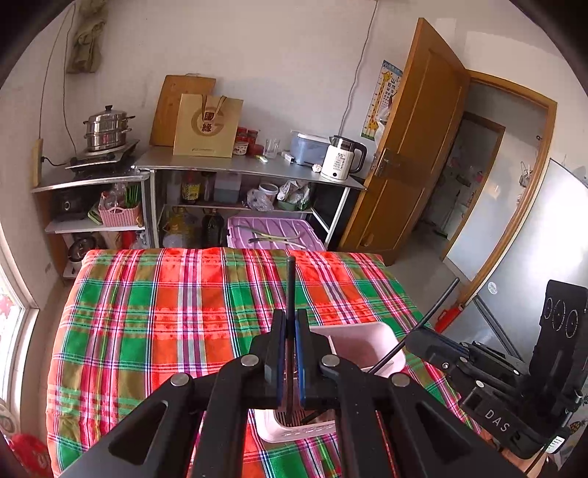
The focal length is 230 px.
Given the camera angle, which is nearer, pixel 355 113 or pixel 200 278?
pixel 200 278

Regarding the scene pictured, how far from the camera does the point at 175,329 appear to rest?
1.018 ft

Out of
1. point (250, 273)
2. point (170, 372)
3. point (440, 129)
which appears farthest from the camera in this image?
point (440, 129)

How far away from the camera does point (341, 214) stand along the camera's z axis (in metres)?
1.366

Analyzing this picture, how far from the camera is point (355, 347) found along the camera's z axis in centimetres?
25.7

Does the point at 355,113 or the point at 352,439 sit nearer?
the point at 352,439

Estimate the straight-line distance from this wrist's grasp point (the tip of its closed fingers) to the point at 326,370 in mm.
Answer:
58

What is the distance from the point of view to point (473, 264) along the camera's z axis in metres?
2.099

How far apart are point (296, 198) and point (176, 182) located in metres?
0.772

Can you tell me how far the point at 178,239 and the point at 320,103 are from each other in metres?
1.245

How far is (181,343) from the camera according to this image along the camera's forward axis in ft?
0.966

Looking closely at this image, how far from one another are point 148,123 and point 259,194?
0.855 meters

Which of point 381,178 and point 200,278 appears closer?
point 200,278

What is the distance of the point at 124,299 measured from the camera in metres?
0.315

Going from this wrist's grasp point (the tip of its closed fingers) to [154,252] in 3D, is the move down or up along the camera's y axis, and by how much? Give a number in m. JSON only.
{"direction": "up", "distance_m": 0.046}

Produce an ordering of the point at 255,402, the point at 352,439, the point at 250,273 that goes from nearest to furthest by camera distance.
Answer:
1. the point at 352,439
2. the point at 255,402
3. the point at 250,273

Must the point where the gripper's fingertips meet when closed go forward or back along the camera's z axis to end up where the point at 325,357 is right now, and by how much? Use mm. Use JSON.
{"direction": "back", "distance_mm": 50}

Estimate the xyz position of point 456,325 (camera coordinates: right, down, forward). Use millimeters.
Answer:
(838, 345, 882)

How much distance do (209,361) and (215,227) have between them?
4.091ft

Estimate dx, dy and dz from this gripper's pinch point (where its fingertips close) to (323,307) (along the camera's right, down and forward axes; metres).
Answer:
(0.065, 0.065, 0.306)

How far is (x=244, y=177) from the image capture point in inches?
53.08

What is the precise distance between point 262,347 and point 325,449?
0.259m

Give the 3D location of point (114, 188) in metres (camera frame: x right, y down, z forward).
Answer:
(-0.850, -0.332, 0.802)

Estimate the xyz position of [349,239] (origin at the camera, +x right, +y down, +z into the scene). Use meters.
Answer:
(0.388, -0.119, 1.476)

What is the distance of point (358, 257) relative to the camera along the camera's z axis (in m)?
0.619

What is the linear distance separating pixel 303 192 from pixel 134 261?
4.035 feet

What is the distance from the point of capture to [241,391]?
6.5 cm
